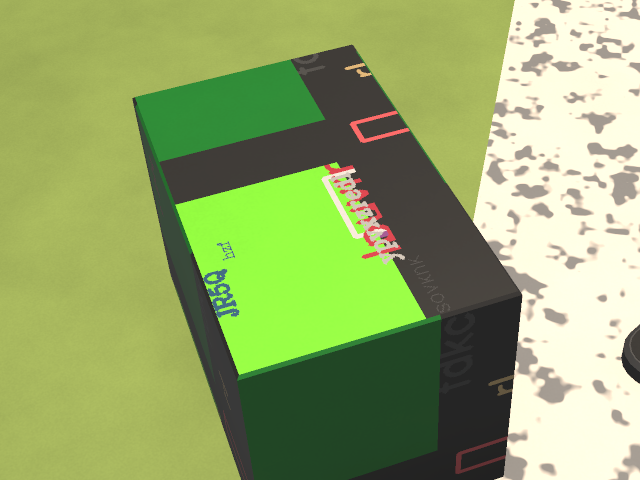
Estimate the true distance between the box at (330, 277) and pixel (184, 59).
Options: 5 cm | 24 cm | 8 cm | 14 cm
24 cm

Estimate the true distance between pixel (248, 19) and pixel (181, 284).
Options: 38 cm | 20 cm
20 cm

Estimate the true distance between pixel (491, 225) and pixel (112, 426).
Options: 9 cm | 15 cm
15 cm

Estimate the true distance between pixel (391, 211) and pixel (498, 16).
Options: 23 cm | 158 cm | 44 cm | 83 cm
23 cm

